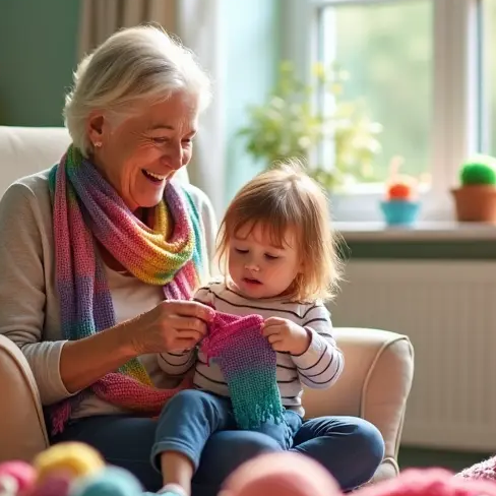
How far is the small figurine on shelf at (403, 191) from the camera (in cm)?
341.4
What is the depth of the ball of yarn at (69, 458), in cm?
123.3
